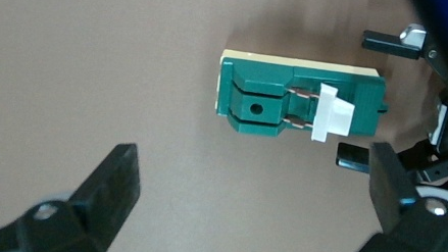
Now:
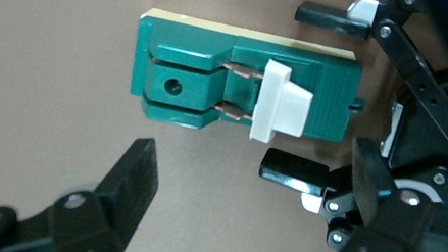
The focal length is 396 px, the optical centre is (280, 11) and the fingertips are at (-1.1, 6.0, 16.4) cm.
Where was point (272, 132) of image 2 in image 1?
[327, 134]
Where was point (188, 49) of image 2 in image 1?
[265, 81]
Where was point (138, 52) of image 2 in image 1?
[222, 84]
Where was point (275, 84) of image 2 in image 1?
[328, 100]
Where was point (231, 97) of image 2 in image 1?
[293, 111]
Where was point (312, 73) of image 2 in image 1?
[351, 90]
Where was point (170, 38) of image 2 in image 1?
[251, 73]
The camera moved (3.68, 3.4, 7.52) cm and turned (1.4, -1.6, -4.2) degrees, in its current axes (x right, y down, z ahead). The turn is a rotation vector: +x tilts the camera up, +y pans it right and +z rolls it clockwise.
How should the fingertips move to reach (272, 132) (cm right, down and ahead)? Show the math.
Match in image 1: (327, 134)
Lens distortion: small
Corrected for the turn = (327, 134) rotated by (-1.4, 1.6, 4.2) degrees = (329, 149)
Disparity in x = 329 − 272 = 57 px
Pixels from centre = 329 − 280 = 49 px
Depth = (focal length × move right − pixels from centre × move ahead) / disparity = (396 × 3.68 − 49 × 7.52) / 57 = (1457.28 − 368.48) / 57 = 1088.8 / 57 = 19.1 cm
Right of the camera = (x − centre x) × depth / focal length = (272 − 280) × 19.1 / 396 = -0.4 cm
Down from the camera = (y − centre y) × depth / focal length = (132 − 11) × 19.1 / 396 = 5.8 cm
From the fingertips = (right, down, depth) − fingertips = (-0.4, 5.8, 19.1) − (-1.1, 6.0, 16.4) = (0.7, -0.2, 2.7) cm
Would the fingertips close on that exact spot? no
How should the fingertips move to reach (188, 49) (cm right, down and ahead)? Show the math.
Match in image 1: (265, 81)
Lens distortion: small
Corrected for the turn = (265, 81) rotated by (-1.4, 1.6, 4.2) degrees = (271, 90)
Disparity in x = 271 − 188 = 83 px
Pixels from centre = 271 − 280 = -9 px
Depth = (focal length × move right − pixels from centre × move ahead) / disparity = (396 × 3.68 − (-9) × 7.52) / 83 = (1457.28 − (-67.68)) / 83 = 1524.96 / 83 = 18.4 cm
Right of the camera = (x − centre x) × depth / focal length = (188 − 280) × 18.4 / 396 = -4.3 cm
Down from the camera = (y − centre y) × depth / focal length = (49 − 11) × 18.4 / 396 = 1.8 cm
From the fingertips = (right, down, depth) − fingertips = (-4.3, 1.8, 18.4) − (-1.1, 6.0, 16.4) = (-3.2, -4.2, 2.0) cm
Would the fingertips close on that exact spot? no
